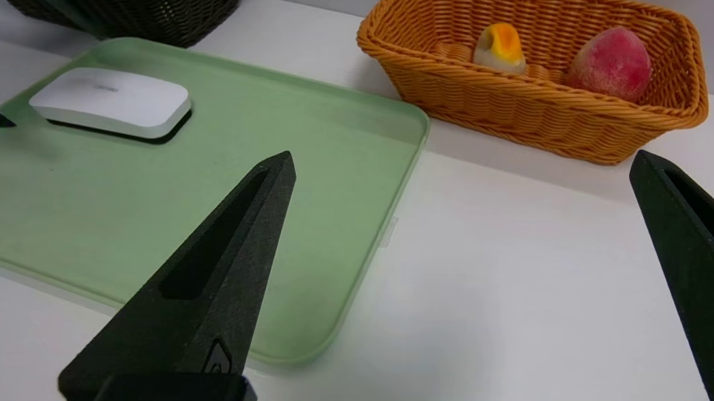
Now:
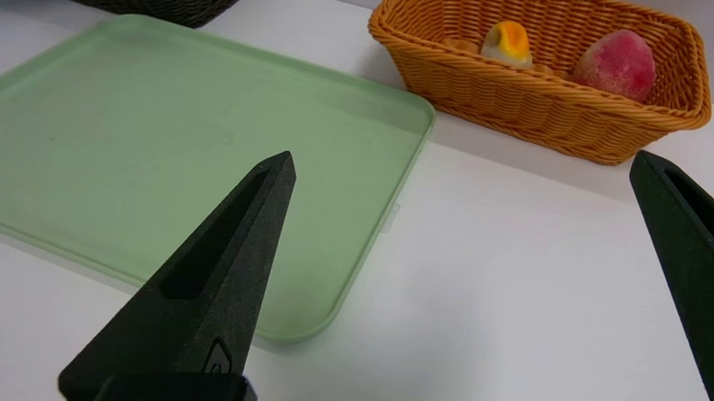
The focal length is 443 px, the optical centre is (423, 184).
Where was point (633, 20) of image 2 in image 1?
[626, 15]
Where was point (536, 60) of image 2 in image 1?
[531, 61]
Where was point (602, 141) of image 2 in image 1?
[599, 142]
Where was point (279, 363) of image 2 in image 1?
[287, 385]
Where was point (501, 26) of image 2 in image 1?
[493, 29]
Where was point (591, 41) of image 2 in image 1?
[585, 39]
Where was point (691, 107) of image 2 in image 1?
[688, 104]
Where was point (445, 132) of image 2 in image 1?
[440, 139]
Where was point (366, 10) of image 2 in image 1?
[359, 19]
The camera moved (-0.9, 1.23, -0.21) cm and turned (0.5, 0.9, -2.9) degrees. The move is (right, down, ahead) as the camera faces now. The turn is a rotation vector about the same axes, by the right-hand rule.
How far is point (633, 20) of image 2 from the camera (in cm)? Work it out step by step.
Same point in image 1: (626, 15)
Lens distortion: small
Corrected for the turn = (626, 15) rotated by (-0.5, -0.9, 2.9) degrees = (625, 31)
Shift in y = 31 - 20 = 11 px
Pixels from centre = 31 - 184 = -153 px
Depth = (focal length * move down - pixels from centre * move ahead) / shift = (443 * 1.23 - (-153) * (-0.21)) / 11 = (544.89 - 32.13) / 11 = 512.76 / 11 = 46.6 cm
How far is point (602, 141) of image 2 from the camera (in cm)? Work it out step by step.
Same point in image 1: (599, 142)
Lens distortion: small
Corrected for the turn = (599, 142) rotated by (-0.5, -0.9, 2.9) degrees = (593, 155)
Shift in y = 155 - 141 = 14 px
Pixels from centre = 155 - 184 = -29 px
Depth = (focal length * move down - pixels from centre * move ahead) / shift = (443 * 1.23 - (-29) * (-0.21)) / 14 = (544.89 - 6.09) / 14 = 538.8 / 14 = 38.5 cm
